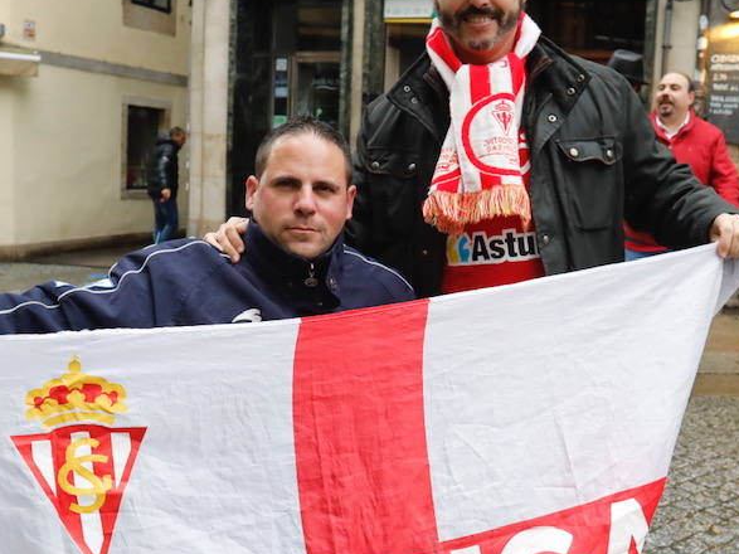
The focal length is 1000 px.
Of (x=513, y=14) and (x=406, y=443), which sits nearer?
(x=406, y=443)

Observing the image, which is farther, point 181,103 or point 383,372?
point 181,103

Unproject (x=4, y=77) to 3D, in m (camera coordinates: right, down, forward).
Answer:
(-5.51, -3.01, 15.71)

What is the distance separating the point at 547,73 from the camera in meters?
2.57

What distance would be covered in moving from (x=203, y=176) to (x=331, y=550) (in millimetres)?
12770

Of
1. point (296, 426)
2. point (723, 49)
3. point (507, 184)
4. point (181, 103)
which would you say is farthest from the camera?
point (181, 103)

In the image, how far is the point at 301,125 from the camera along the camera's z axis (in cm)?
234

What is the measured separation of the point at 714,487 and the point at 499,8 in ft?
9.58

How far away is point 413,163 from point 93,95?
15726 millimetres

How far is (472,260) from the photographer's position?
2.69 meters

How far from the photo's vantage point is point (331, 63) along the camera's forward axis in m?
14.5

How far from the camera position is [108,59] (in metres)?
17.7

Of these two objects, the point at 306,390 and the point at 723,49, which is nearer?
the point at 306,390

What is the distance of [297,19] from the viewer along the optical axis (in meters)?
14.7

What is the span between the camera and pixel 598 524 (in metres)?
2.06

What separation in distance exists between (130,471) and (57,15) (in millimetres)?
15850

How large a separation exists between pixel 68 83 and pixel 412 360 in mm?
15866

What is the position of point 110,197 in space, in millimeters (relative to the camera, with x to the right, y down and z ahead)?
(-4514, -1386, 17915)

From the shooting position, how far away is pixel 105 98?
17702 millimetres

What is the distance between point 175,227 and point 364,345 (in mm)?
12611

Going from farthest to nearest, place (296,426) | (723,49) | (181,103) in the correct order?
(181,103), (723,49), (296,426)

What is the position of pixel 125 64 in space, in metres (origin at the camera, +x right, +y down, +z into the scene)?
(-4.29, -3.74, 18.19)

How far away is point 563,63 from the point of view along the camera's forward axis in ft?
8.45
